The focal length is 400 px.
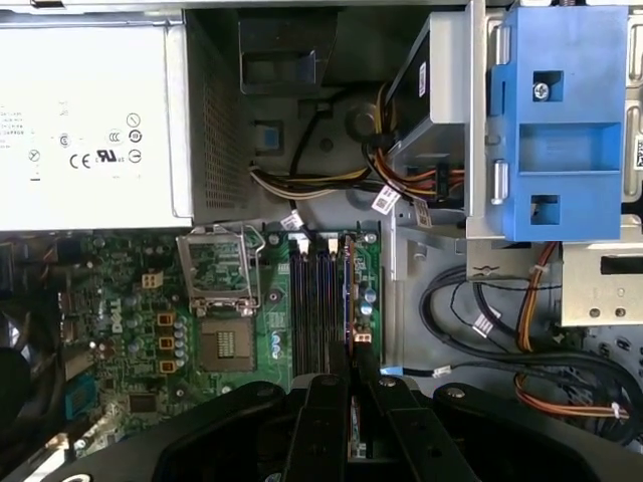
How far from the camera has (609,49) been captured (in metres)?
0.138

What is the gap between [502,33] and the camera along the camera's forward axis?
0.142m

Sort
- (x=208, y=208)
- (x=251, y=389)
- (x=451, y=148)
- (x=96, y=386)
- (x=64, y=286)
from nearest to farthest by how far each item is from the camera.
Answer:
(x=251, y=389) < (x=208, y=208) < (x=451, y=148) < (x=64, y=286) < (x=96, y=386)

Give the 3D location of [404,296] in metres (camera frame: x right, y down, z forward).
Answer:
(0.065, 0.041, 0.316)

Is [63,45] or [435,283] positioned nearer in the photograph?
[63,45]

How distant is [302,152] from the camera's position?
0.302 meters

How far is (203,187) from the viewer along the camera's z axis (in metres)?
0.168

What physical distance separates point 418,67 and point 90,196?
0.143 meters

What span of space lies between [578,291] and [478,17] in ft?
0.360

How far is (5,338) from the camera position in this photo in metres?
0.214

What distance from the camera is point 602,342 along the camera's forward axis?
0.904 ft

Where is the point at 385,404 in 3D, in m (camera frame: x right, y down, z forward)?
(0.017, 0.042, 0.106)

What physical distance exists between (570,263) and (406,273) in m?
0.156

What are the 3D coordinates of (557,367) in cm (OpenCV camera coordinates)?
(17.6, 9.1, 29.5)

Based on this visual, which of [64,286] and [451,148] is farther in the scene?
[64,286]

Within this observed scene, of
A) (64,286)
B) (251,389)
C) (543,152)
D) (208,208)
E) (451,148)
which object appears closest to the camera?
(251,389)

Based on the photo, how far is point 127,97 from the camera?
0.150m

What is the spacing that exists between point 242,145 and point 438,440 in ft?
0.711

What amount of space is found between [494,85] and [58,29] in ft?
0.542

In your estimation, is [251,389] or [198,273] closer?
[251,389]

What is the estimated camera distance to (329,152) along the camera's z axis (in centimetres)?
30.2

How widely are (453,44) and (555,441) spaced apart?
0.132 meters

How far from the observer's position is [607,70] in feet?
0.455
